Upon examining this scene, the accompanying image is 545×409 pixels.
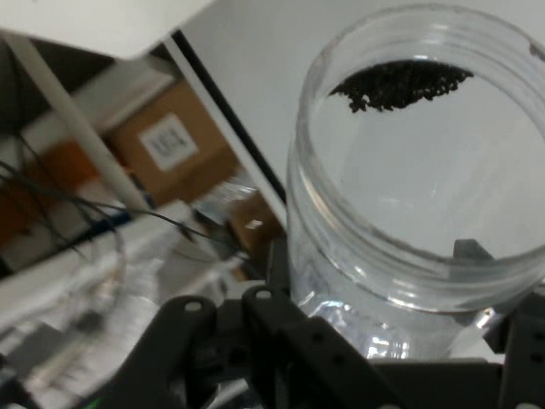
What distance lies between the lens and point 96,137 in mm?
1114

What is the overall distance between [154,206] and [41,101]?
352 mm

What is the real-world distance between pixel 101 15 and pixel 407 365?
0.589m

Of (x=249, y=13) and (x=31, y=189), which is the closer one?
(x=249, y=13)

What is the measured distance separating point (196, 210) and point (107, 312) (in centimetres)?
59.8

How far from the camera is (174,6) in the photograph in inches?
27.91

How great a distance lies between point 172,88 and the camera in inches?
49.99

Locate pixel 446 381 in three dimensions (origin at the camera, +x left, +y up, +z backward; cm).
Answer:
(-3.3, -3.4, -11.2)

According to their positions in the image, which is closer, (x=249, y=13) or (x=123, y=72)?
(x=249, y=13)

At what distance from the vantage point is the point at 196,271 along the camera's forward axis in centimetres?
251.0

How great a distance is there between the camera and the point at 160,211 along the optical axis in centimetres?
105.3

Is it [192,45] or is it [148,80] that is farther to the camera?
[148,80]

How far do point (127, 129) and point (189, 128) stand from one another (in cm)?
14.3

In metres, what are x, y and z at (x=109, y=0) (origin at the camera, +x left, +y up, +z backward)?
(0.165, 0.207, -0.599)

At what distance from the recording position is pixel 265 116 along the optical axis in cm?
104.4

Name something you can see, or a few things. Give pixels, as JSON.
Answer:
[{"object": "jar", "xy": [437, 159]}]

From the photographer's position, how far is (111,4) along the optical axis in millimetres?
610

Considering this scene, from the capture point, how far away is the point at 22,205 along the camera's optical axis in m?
1.246
